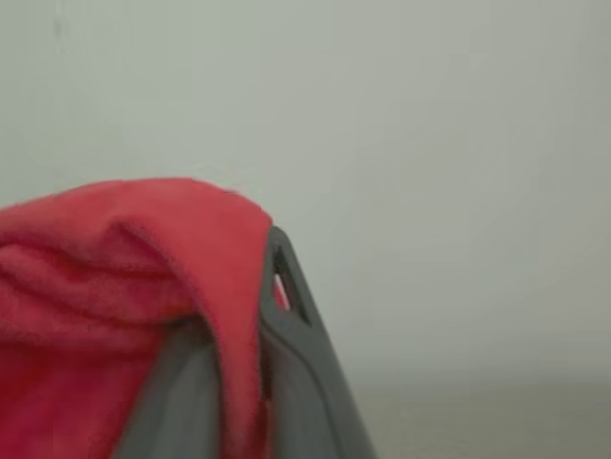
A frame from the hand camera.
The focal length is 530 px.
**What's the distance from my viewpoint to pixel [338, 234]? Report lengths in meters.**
Maybe 0.567 meters.

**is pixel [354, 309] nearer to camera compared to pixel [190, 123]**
No.

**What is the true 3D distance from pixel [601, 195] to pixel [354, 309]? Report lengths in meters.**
About 0.329 meters, straight-line.

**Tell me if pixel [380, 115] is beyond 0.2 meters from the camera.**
Yes.

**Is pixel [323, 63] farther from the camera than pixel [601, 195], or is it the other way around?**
Pixel [601, 195] sits farther back.

